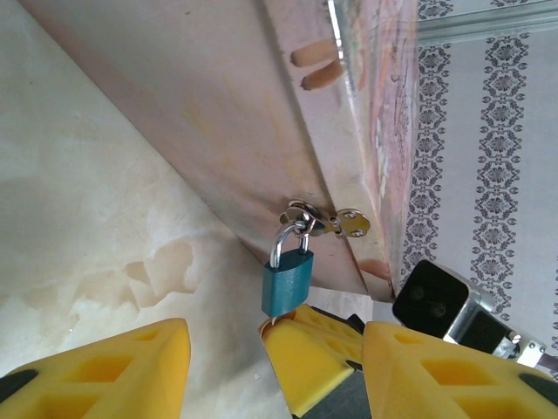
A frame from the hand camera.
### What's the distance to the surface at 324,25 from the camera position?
7.3cm from the camera.

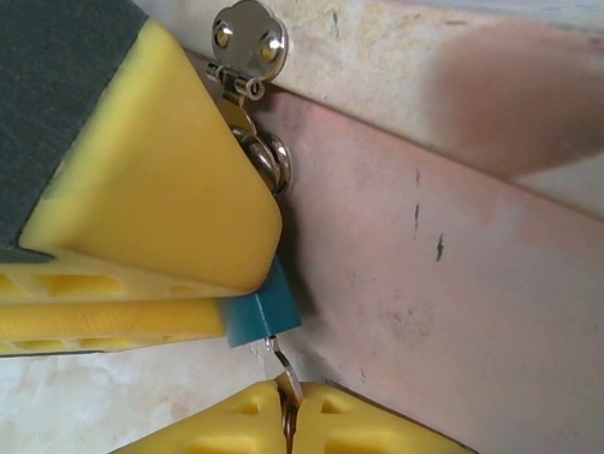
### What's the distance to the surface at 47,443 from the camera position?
20.0cm from the camera.

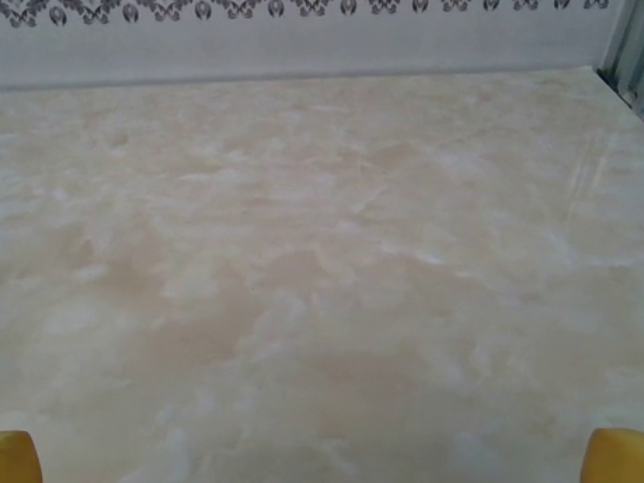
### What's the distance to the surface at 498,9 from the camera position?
46.9cm from the camera.

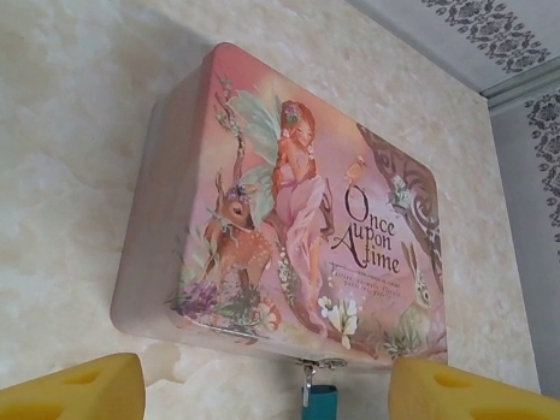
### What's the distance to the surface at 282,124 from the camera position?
31.3cm from the camera.

